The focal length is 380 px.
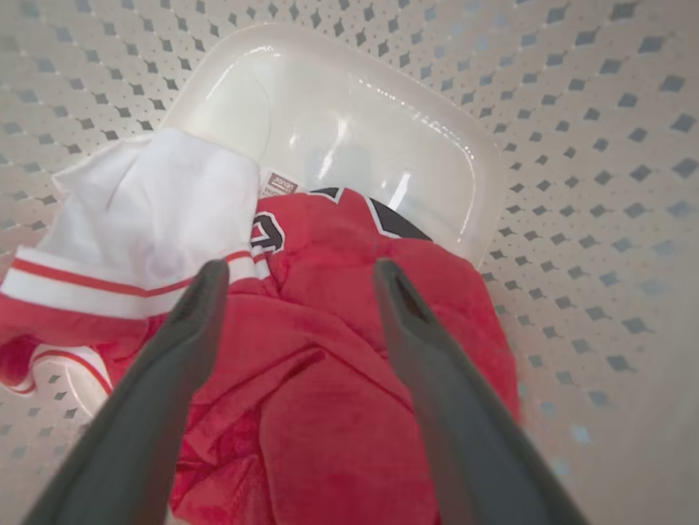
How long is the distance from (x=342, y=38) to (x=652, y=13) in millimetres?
122

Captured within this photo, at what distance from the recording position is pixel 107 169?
0.562 ft

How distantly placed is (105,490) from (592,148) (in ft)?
0.517

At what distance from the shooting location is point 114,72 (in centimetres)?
16.2

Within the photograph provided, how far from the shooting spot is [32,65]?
129 millimetres

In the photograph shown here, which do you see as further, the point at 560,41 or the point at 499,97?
the point at 499,97

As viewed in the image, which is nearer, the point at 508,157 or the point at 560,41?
the point at 560,41

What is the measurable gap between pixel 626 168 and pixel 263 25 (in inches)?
6.69

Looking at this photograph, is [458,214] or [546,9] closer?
[546,9]

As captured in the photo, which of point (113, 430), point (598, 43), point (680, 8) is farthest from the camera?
point (598, 43)

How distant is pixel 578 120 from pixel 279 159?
0.135 m

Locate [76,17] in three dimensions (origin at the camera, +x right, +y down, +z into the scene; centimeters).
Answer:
(-10.7, -9.6, 13.1)

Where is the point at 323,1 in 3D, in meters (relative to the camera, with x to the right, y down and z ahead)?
(-0.011, -0.118, 0.164)

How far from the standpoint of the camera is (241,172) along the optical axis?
186 mm

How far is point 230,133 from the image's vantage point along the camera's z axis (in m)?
0.196

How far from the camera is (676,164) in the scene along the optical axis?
0.343ft

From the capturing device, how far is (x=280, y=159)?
0.201 metres

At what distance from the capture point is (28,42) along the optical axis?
0.122 meters

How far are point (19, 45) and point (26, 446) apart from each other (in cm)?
17.7

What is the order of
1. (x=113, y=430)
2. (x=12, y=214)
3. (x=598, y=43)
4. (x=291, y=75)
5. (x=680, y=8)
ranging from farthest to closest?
(x=291, y=75)
(x=12, y=214)
(x=598, y=43)
(x=680, y=8)
(x=113, y=430)

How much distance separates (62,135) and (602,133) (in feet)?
0.706

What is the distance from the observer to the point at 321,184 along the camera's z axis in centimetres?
20.5

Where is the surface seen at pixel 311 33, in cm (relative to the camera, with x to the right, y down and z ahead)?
(-1.9, -11.4, 18.2)
